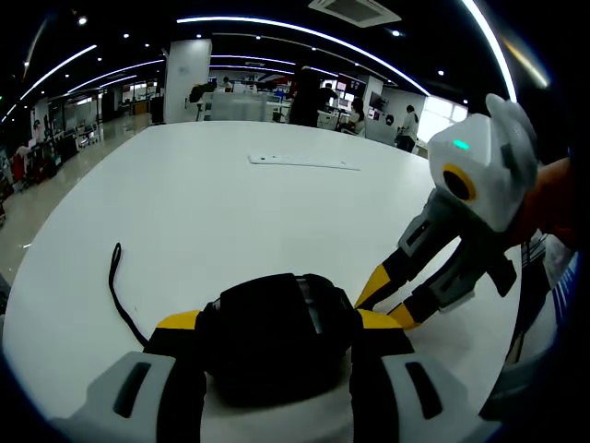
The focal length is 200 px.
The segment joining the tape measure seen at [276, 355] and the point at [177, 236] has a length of 0.182 m.
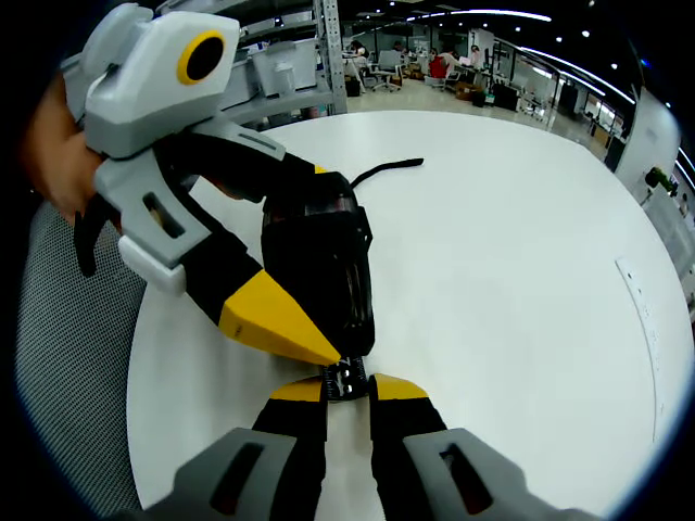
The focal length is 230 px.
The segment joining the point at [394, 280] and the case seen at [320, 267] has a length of 0.085 m.
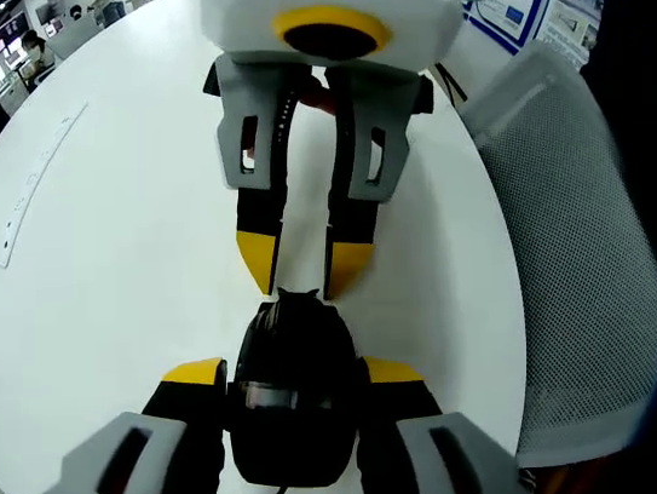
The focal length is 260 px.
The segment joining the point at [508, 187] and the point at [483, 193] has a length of 0.057 m.
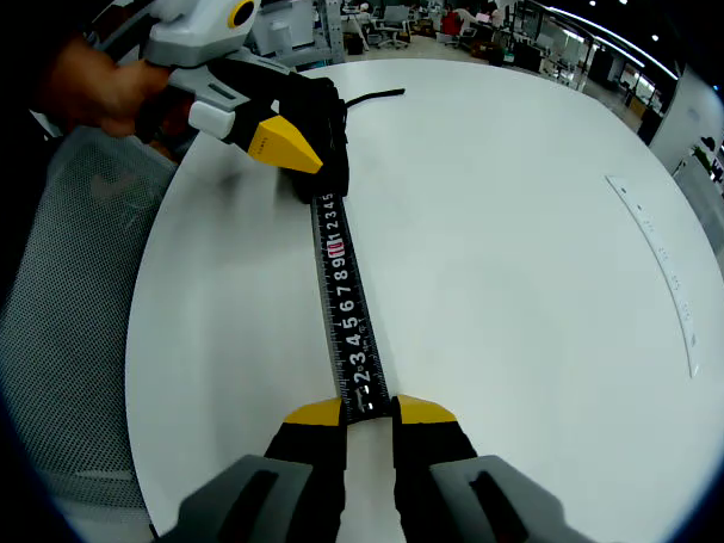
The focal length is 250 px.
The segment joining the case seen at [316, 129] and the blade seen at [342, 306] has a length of 0.119 m.
